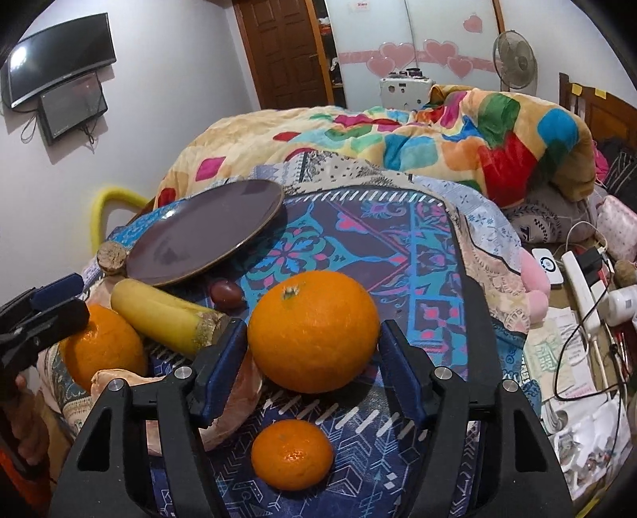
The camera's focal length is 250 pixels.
Distance of the surface at (404, 94) from the lens in m?
1.218 meters
I'm trying to tell which is farther from the camera, the surface at (386, 416) or the surface at (495, 308).
The surface at (495, 308)
distance from camera to the surface at (414, 130) in m?
0.494 meters
Find the real distance, not the image one, between the surface at (495, 308) and the surface at (404, 94). Use m.
1.536 meters
distance from the surface at (448, 323) to the surface at (314, 311) in m?
0.085 meters
Report the depth value at the surface at (324, 173). Use m.
0.404 meters
Which sits closer to the camera, the surface at (448, 323) or the surface at (314, 311), in this frame?
The surface at (314, 311)
